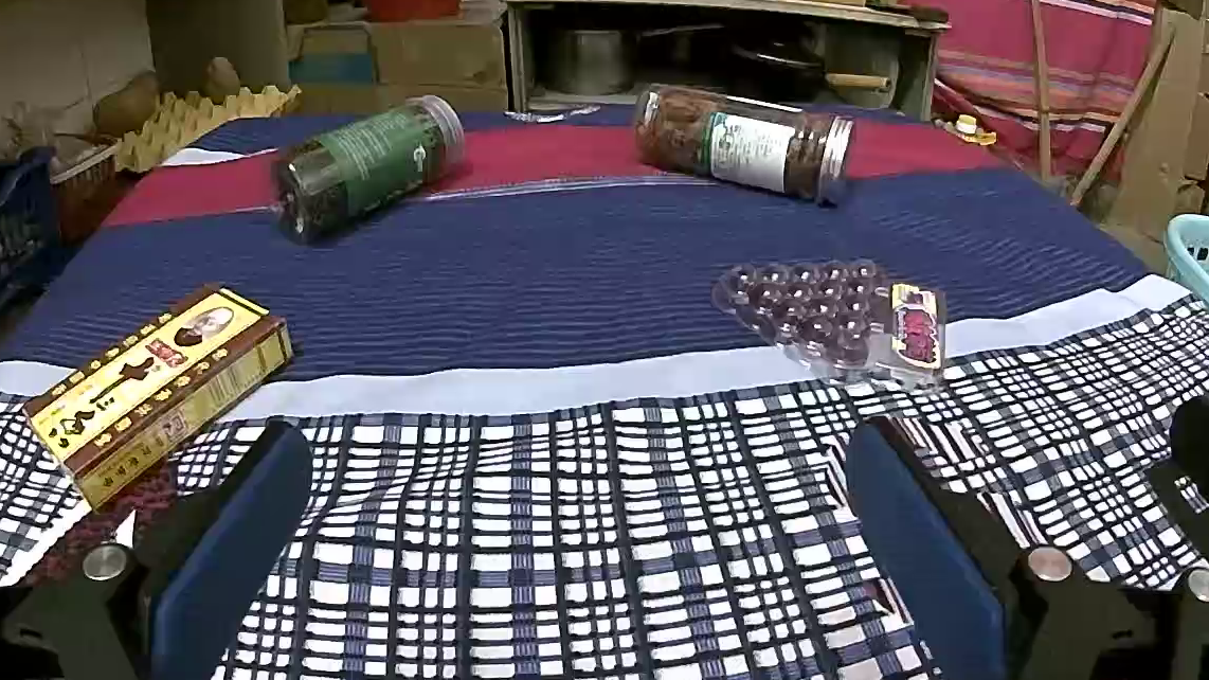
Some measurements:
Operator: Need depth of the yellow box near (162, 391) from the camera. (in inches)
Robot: 8.8 inches.
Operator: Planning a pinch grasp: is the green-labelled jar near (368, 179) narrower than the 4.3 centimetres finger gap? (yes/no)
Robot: No.
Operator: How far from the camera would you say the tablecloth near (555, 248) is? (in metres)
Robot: 0.367 metres.
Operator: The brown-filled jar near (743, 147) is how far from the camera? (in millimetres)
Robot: 419 millimetres.
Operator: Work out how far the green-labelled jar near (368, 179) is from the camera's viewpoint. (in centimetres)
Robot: 38.7 centimetres.
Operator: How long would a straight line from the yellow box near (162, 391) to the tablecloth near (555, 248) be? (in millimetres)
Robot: 220 millimetres.
